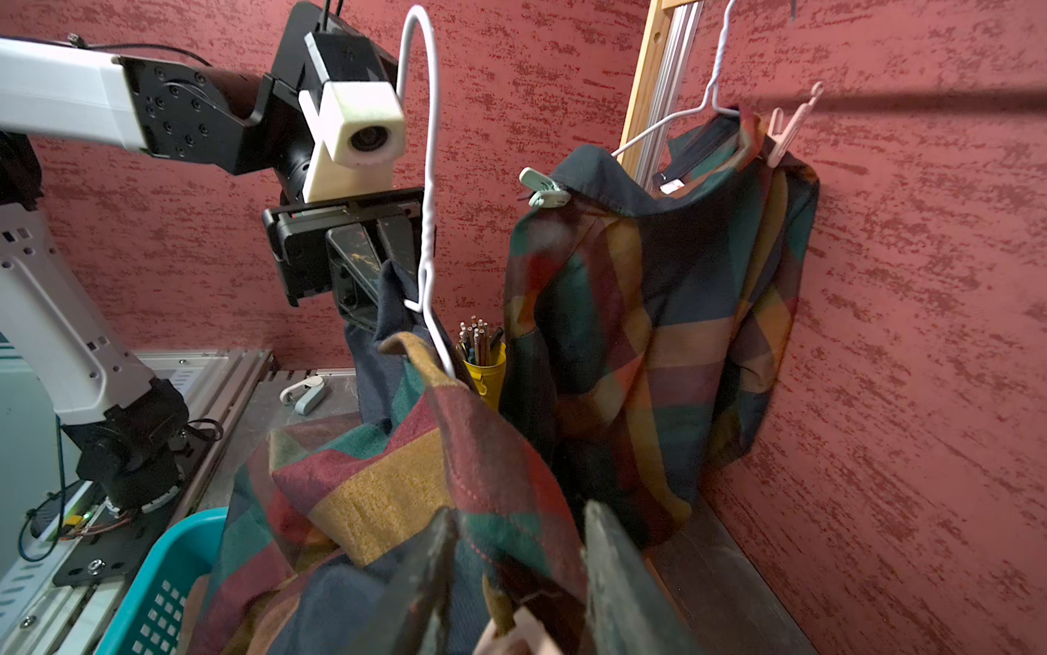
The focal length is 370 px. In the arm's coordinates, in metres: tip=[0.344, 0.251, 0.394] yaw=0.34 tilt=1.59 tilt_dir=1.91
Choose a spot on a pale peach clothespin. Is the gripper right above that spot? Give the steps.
Pale peach clothespin: pixel (783, 137)
Where the gripper would land: (509, 572)
Error right in the picture: about 0.250 m
Error up in the picture: about 0.347 m
Picture right, in the arm's axes = (cos(yaw), sin(yaw)) = (cos(0.34), sin(0.34)) = (0.943, 0.333)
Picture up, in the arm's axes = (-sin(yaw), cos(yaw)) = (-0.333, 0.943)
Move = error right * picture right + error up * picture up = 0.250 * (0.943, 0.333) + 0.347 * (-0.333, 0.943) = (0.120, 0.410) m
New position = tip + move = (0.344, 0.251) + (0.120, 0.410) = (0.464, 0.661) m
Distance to move = sqrt(0.120^2 + 0.410^2) = 0.427 m
Lined up (within 0.02 m)? 0.427 >= 0.02, so no
